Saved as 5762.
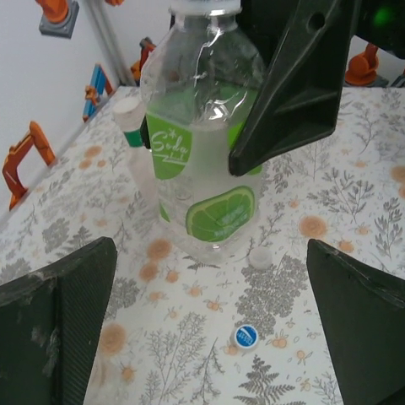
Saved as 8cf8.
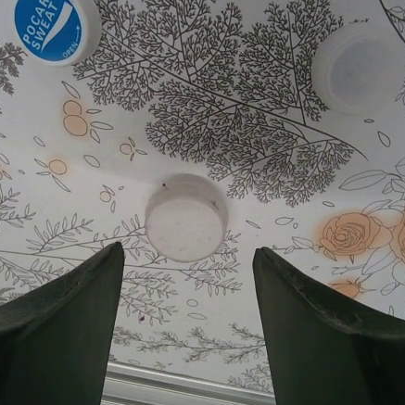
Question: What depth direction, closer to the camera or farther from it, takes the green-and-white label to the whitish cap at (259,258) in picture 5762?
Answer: farther

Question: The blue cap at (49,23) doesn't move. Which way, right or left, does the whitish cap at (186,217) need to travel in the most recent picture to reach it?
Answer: left

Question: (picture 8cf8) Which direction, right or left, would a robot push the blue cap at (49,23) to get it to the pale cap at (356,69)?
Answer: right

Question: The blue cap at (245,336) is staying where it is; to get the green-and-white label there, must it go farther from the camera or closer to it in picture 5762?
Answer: farther

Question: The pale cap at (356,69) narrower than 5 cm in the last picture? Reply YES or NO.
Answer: YES

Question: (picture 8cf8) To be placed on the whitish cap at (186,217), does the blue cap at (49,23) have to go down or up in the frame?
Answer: down

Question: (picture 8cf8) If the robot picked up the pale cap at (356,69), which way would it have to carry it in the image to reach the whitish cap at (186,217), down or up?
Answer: down

